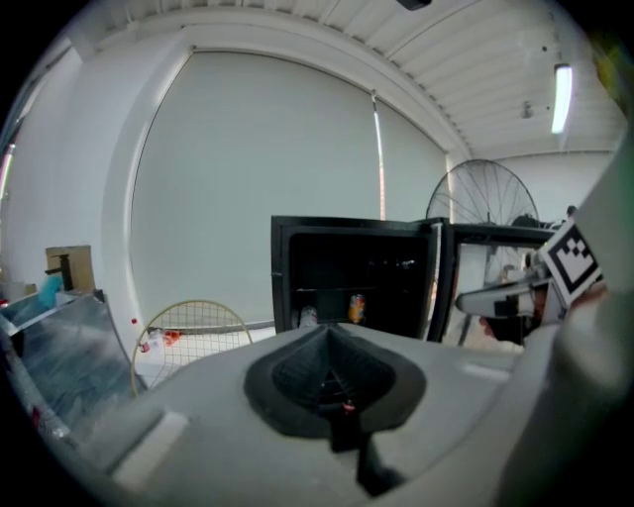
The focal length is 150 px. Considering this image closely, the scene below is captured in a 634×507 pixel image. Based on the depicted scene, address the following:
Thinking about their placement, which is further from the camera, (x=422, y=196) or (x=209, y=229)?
(x=422, y=196)

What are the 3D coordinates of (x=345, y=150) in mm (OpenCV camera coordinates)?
(159, -755, 997)

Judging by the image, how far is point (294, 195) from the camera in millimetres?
877

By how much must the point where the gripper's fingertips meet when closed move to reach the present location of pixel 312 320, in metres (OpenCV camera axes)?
(-0.048, 0.191, 0.374)

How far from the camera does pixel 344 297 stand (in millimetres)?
592

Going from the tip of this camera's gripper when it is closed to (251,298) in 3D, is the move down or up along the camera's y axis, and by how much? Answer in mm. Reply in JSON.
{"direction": "down", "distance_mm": 241}

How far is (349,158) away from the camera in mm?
1017

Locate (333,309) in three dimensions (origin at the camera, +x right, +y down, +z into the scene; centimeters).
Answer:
(3.8, 24.9, 59.1)

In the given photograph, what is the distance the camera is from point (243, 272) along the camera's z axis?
78.8 centimetres

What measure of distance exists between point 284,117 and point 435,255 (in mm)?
1150

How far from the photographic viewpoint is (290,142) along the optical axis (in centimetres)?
82.5

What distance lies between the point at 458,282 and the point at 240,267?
3.059ft

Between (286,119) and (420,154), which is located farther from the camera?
(420,154)

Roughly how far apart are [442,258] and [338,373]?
0.301m

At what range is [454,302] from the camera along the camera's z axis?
0.257 meters

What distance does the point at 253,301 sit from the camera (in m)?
0.824

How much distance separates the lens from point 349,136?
3.288 feet

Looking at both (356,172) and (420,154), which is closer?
(356,172)

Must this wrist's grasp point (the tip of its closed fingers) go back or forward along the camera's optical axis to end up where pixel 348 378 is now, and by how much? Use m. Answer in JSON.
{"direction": "back", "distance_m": 0.028}

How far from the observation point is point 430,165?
1568mm

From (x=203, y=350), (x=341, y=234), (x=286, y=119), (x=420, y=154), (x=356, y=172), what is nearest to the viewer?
(x=341, y=234)

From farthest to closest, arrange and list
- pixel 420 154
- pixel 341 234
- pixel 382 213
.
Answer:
pixel 420 154 → pixel 382 213 → pixel 341 234

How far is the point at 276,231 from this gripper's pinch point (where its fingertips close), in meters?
0.201

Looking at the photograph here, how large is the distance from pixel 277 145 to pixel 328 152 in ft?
1.158

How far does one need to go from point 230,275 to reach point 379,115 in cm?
188.8

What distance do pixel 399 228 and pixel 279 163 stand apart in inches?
32.53

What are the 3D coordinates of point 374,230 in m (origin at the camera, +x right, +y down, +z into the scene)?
(0.103, -0.039, 0.291)
